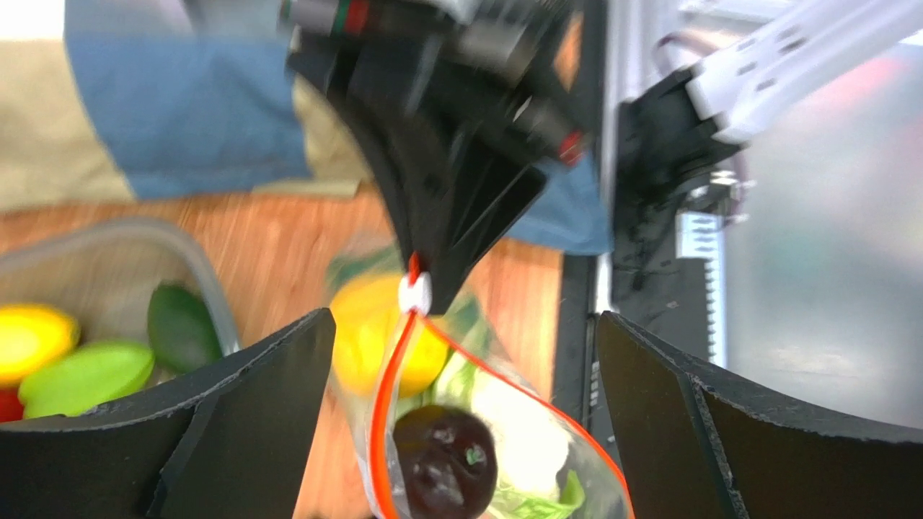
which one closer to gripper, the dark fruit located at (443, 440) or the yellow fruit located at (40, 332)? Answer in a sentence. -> Considering the dark fruit located at (443, 440) and the yellow fruit located at (40, 332), the one nearest the gripper tips turns out to be the dark fruit.
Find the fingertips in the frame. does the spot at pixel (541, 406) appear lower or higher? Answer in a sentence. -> In the frame, the spot at pixel (541, 406) appears lower than the fingertips.
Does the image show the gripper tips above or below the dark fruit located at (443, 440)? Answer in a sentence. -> In the image, the gripper tips are above the dark fruit located at (443, 440).
